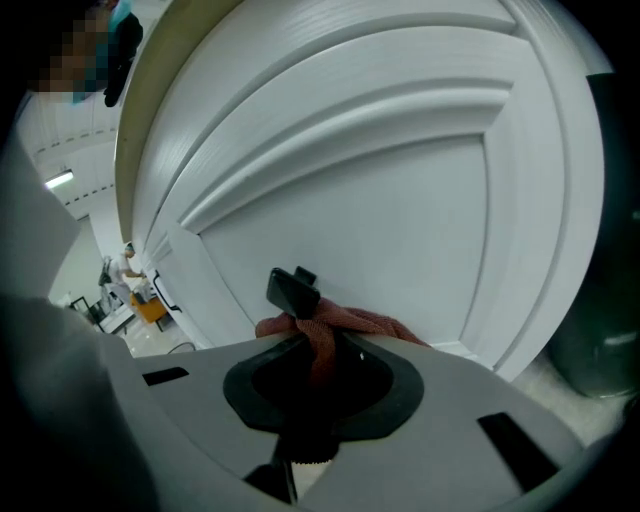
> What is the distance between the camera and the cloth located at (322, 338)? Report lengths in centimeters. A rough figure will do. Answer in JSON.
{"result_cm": 9}
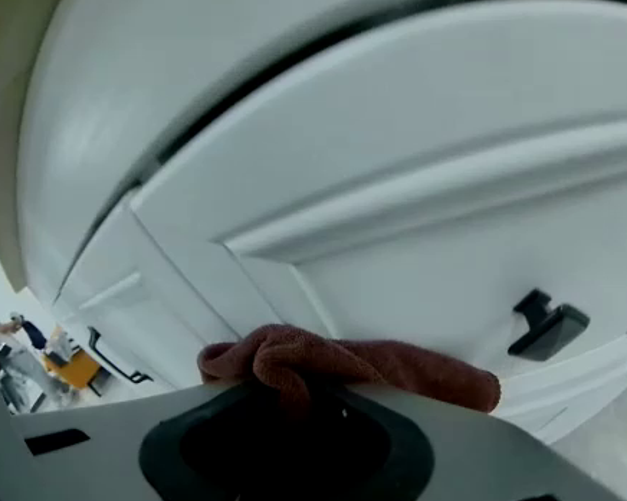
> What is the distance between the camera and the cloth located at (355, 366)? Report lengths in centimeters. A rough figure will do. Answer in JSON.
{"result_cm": 10}
